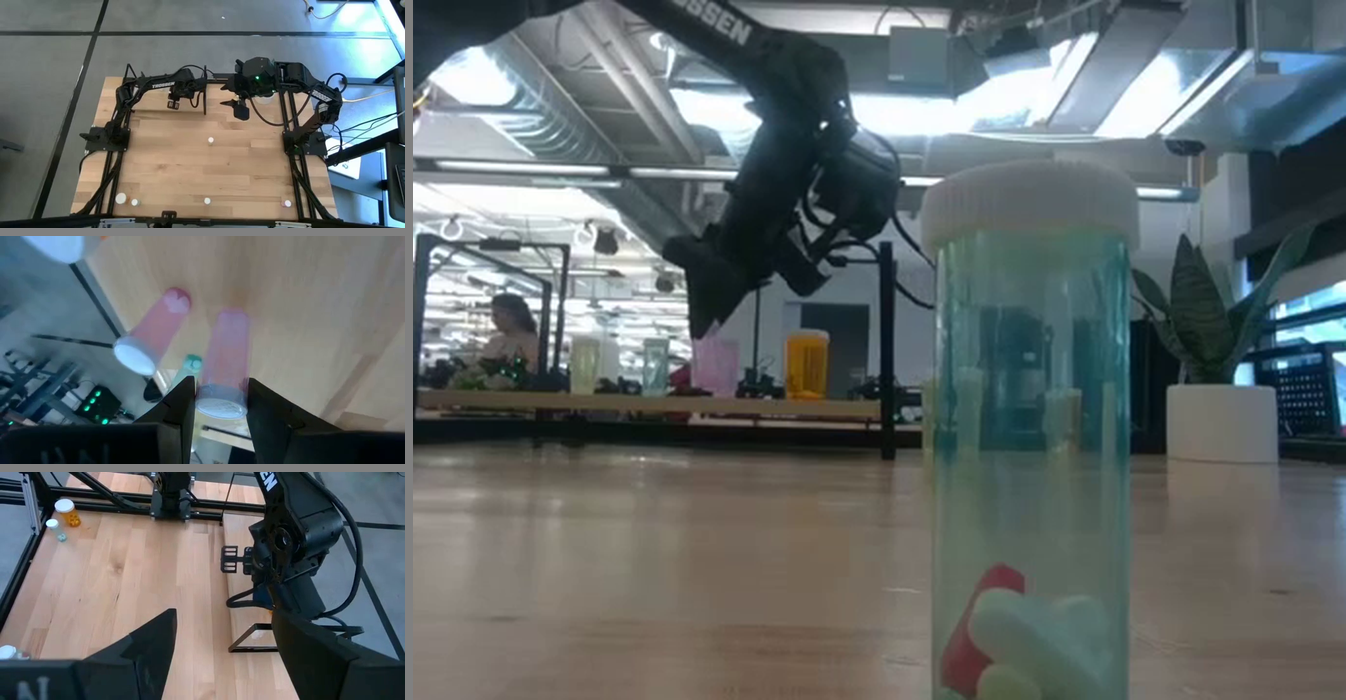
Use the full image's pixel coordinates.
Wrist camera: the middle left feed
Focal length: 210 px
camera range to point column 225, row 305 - 0.145 meters.
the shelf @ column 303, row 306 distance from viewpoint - 0.127 meters.
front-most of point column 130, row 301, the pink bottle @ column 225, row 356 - The pink bottle @ column 225, row 356.
